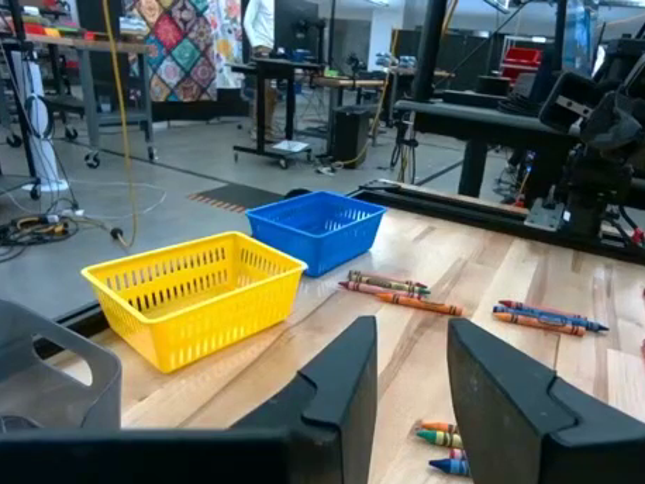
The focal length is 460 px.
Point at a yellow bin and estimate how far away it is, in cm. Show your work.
Location: (207, 310)
Opposite edges: (110, 324), (300, 276)
Size in the image = √((300 − 110)² + (324 − 276)²) = 196 px
Physical size ≈ 15.4 cm
Depth = focal length × physical size / size in the image = 460 × 15.4 / 196 = 36.1 cm
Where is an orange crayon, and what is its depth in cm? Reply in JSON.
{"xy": [433, 307], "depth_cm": 47.8}
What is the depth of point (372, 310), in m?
0.467
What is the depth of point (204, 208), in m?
3.153
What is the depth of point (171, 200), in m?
3.234
